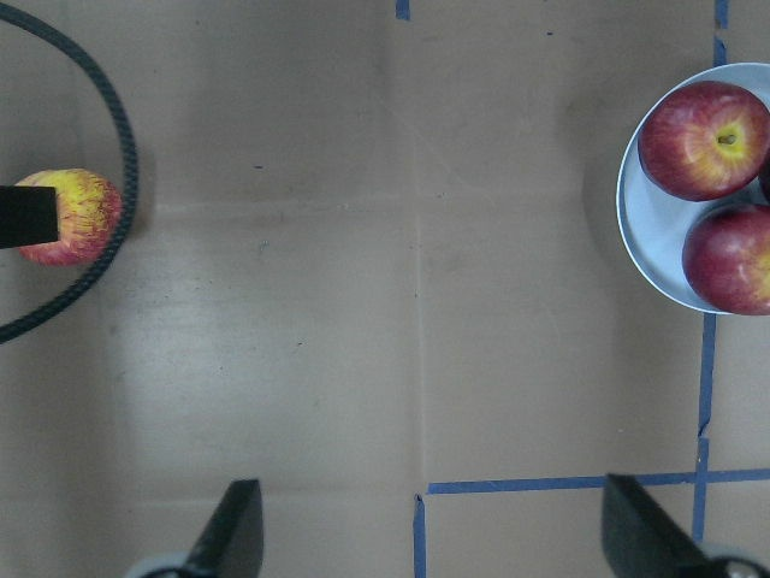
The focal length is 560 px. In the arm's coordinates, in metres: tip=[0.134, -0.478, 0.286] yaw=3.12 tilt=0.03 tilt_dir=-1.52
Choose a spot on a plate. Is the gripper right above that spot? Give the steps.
Plate: pixel (656, 219)
Going straight down, the gripper lands at: (404, 331)
Gap right in the picture: about 0.193 m
Gap up in the picture: about 0.083 m
Picture right, in the arm's axes = (cos(yaw), sin(yaw)) = (cos(3.12), sin(3.12)) = (-1.000, 0.022)
Picture up, in the arm's axes = (-sin(yaw), cos(yaw)) = (-0.022, -1.000)
Move = gap right * picture right + gap up * picture up = 0.193 * (-1.000, 0.022) + 0.083 * (-0.022, -1.000) = (-0.195, -0.079) m
Target = tip + move = (0.134, -0.478) + (-0.195, -0.079) = (-0.061, -0.557) m
Distance to move = sqrt((-0.195)^2 + (-0.079)^2) = 0.210 m
Lined up (within 0.02 m)? 0.210 >= 0.02, so no
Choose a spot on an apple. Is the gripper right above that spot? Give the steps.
Apple: pixel (704, 139)
Going straight down, the gripper lands at: (404, 331)
Gap right in the picture: about 0.190 m
Gap up in the picture: about 0.132 m
Picture right, in the arm's axes = (cos(yaw), sin(yaw)) = (cos(3.12), sin(3.12)) = (-1.000, 0.022)
Picture up, in the arm's axes = (-sin(yaw), cos(yaw)) = (-0.022, -1.000)
Move = gap right * picture right + gap up * picture up = 0.190 * (-1.000, 0.022) + 0.132 * (-0.022, -1.000) = (-0.193, -0.128) m
Target = tip + move = (0.134, -0.478) + (-0.193, -0.128) = (-0.059, -0.606) m
Distance to move = sqrt((-0.193)^2 + (-0.128)^2) = 0.232 m
Lined up (within 0.02 m)? 0.232 >= 0.02, so no
